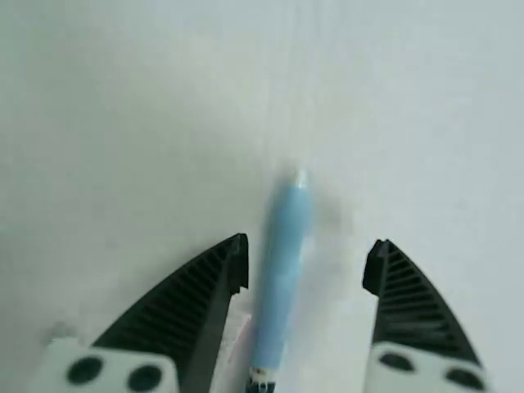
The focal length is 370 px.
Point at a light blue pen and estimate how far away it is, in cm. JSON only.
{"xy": [282, 262], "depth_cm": 15.1}
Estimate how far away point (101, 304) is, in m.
0.150
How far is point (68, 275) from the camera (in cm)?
14.7
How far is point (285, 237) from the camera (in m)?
0.150
